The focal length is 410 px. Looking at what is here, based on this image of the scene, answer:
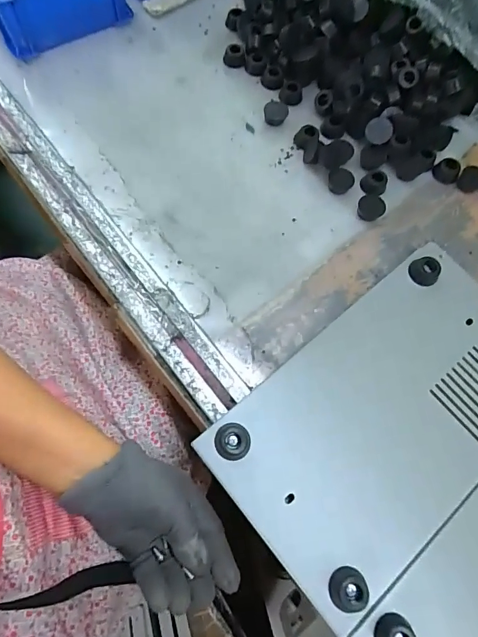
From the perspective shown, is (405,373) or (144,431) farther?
(144,431)

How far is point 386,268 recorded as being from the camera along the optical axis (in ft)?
1.21

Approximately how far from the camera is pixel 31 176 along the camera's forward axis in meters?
0.37

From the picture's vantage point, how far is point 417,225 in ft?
1.28

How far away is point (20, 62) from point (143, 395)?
0.37 meters

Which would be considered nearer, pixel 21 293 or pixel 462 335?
pixel 462 335

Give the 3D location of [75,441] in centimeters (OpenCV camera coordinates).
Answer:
(-12.4, 9.3, 30.4)

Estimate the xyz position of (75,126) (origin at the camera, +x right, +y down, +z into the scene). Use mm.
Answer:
(-166, -195, 399)

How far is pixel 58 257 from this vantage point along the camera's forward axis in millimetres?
488

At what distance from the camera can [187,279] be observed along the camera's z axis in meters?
0.35

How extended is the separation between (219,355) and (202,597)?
7.45 inches

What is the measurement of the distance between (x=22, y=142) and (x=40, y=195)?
65 mm

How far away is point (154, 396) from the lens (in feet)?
1.36

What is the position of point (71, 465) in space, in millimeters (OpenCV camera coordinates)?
(-124, 108, 299)

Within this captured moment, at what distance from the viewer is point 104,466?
0.30 meters

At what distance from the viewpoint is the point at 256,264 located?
1.194 ft

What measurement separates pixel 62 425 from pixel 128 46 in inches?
16.17

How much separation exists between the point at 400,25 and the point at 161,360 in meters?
0.41

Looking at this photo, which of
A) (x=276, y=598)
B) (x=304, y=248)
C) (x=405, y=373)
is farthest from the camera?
(x=276, y=598)

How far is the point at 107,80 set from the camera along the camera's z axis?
425mm

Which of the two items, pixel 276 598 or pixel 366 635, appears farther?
pixel 276 598

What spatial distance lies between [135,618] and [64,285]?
423 millimetres

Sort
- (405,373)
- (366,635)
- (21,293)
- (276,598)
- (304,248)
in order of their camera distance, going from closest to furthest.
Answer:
1. (366,635)
2. (405,373)
3. (304,248)
4. (21,293)
5. (276,598)
